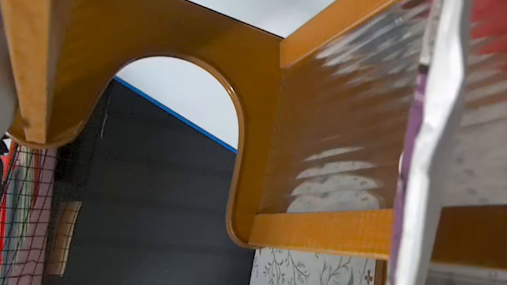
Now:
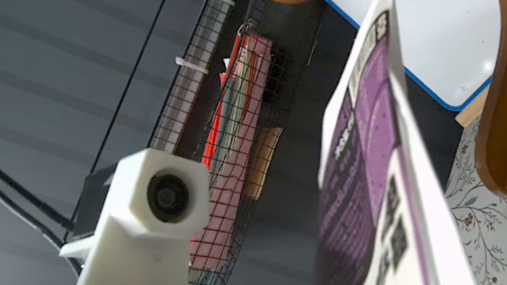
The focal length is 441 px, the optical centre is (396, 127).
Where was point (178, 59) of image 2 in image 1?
out of view
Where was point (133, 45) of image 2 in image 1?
out of view
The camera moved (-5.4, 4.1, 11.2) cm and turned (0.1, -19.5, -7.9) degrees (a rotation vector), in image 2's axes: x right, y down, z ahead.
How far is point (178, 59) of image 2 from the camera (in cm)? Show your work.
Match in image 1: out of view, so can't triangulate
Depth by eye ≈ 53.6 cm
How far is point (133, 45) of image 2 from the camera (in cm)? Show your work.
Match in image 1: out of view, so can't triangulate
Depth by eye ≈ 54.1 cm
